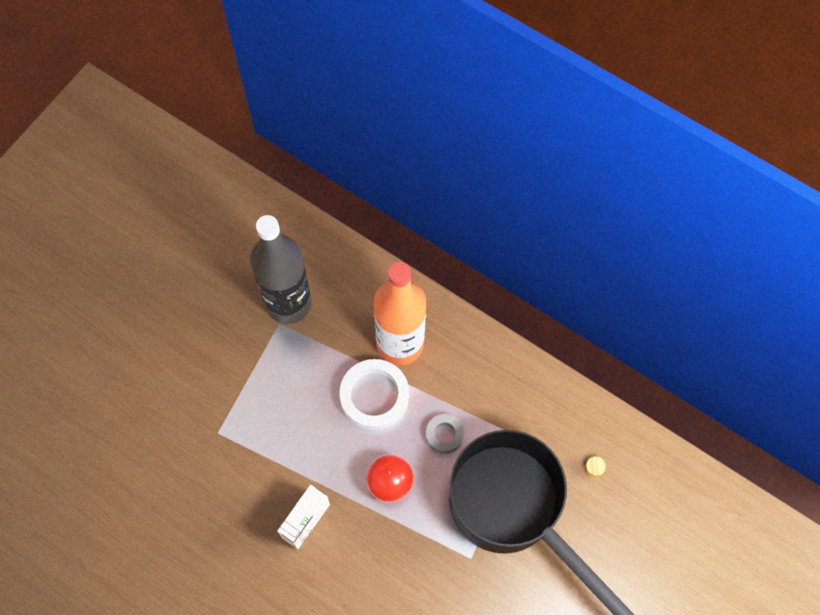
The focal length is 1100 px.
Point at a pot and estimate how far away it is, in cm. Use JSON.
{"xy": [516, 502], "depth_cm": 167.1}
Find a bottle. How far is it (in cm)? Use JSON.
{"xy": [399, 317], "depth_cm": 156.1}
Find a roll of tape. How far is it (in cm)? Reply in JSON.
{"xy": [448, 422], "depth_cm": 169.8}
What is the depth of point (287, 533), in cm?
158.4
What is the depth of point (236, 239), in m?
1.82
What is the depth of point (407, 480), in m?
1.63
